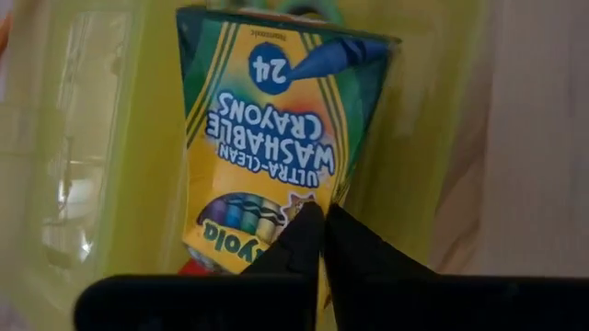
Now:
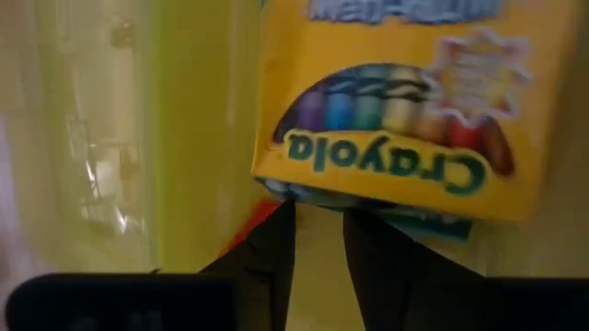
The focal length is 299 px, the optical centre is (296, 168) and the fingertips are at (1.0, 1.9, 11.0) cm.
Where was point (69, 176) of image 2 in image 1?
[42, 193]
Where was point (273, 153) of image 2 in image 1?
[196, 230]
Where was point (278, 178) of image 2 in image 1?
[195, 248]
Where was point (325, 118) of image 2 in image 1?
[225, 218]
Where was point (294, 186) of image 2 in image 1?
[202, 256]
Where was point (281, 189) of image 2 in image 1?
[195, 256]
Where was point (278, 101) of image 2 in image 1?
[200, 199]
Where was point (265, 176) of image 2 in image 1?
[188, 244]
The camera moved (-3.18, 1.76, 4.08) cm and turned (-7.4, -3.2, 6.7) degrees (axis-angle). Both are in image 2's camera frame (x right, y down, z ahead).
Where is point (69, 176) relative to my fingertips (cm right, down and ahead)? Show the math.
Same point in image 1: (42, 193)
Lens distortion: small
Without the rotation = (42, 193) rotated by (7.4, 3.2, -6.7) degrees = (74, 181)
Disparity in x = 74 - 69 = 5 px, too small to triangulate
Estimated depth ~ 18.1 cm
Right of the camera ~ -13.9 cm
Down from the camera ~ 0.5 cm
From the fingertips = (right, down, depth) - fingertips = (-13.9, 0.5, 18.1) - (1.0, 1.9, 11.0) = (-14.9, -1.4, 7.1) cm
If I closed now, would that point be between the fingertips? no
